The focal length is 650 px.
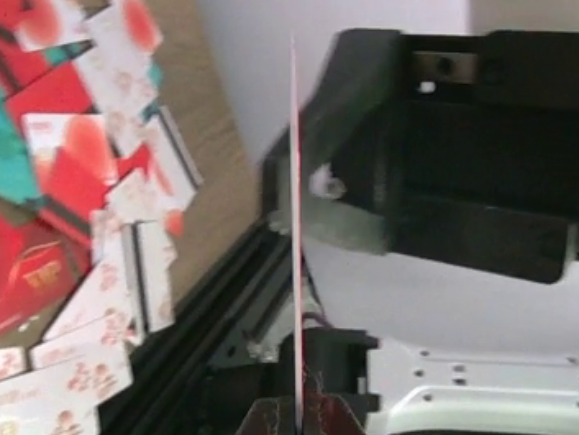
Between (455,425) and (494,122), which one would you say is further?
(455,425)

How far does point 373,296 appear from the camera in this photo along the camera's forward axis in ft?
2.71

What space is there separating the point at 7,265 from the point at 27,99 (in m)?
0.11

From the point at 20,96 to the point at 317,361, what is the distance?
0.28m

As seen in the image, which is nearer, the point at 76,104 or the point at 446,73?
the point at 446,73

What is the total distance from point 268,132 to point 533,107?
62.6 centimetres

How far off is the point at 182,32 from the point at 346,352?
0.37 meters

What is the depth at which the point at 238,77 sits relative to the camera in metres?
0.77

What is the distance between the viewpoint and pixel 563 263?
0.17 meters

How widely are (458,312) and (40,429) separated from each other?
0.55 meters

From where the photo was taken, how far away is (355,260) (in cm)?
81.2

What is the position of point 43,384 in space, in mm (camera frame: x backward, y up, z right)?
(-394, -102, -150)

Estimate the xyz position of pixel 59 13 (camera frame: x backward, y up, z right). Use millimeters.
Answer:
(-477, 153, -172)

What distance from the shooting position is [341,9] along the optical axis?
2.327ft

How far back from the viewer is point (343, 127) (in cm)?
15.0

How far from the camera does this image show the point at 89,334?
1.439ft

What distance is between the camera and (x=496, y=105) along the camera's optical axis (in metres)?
0.18

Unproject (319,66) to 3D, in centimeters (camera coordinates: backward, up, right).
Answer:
(-73.8, 17.4, 3.4)

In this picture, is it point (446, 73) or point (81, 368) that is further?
point (81, 368)

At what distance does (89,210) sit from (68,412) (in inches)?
5.45

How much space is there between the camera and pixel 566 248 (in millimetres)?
170

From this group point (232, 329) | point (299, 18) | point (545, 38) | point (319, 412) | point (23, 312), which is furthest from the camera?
point (299, 18)

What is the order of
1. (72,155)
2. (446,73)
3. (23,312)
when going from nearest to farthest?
(446,73)
(23,312)
(72,155)
